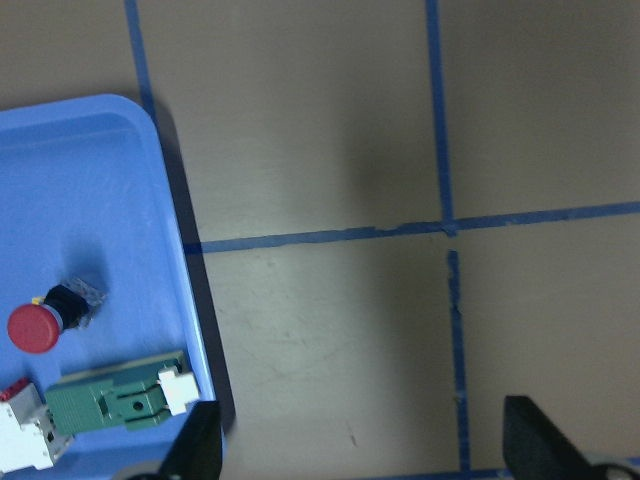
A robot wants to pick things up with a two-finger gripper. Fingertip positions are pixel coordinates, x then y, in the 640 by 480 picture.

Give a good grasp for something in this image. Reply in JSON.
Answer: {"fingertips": [[31, 284], [76, 347]]}

